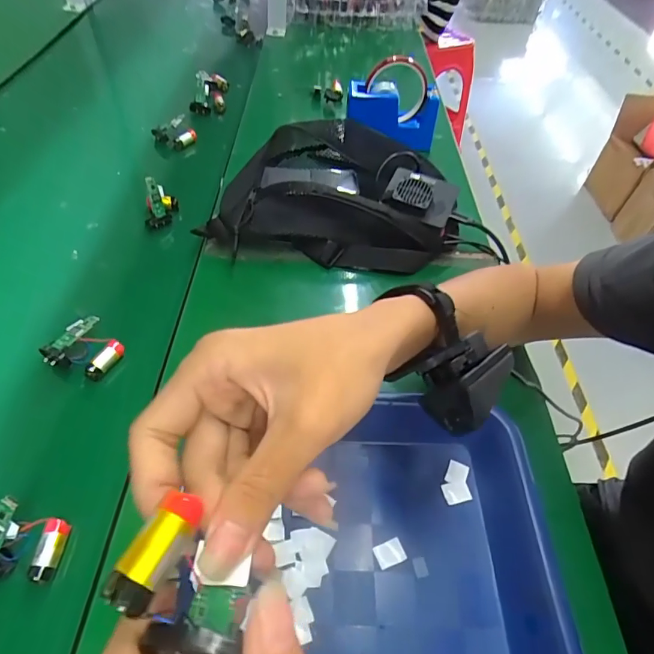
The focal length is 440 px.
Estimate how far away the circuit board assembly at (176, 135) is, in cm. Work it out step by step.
Opposite edges: (157, 144), (191, 127)
Real size ≈ 5.6 cm
Apparent size = √((191 − 157)² + (144 − 127)²) = 38 px
Distance = focal length × real size ÷ apparent size = 440 × 5.6 ÷ 38 = 64.8 cm
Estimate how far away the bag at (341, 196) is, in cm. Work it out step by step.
Opposite edges: (220, 199), (458, 226)
Real size ≈ 28.1 cm
Apparent size = √((458 − 220)² + (226 − 199)²) = 240 px
Distance = focal length × real size ÷ apparent size = 440 × 28.1 ÷ 240 = 51.5 cm
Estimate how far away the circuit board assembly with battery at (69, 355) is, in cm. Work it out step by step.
Opposite edges: (46, 363), (98, 317)
Real size ≈ 6.3 cm
Apparent size = √((98 − 46)² + (363 − 317)²) = 69 px
Distance = focal length × real size ÷ apparent size = 440 × 6.3 ÷ 69 = 40.2 cm
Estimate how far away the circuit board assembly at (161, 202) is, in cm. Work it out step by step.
Opposite edges: (152, 177), (153, 229)
Real size ≈ 6.2 cm
Apparent size = √((153 − 152)² + (229 − 177)²) = 52 px
Distance = focal length × real size ÷ apparent size = 440 × 6.2 ÷ 52 = 52.5 cm
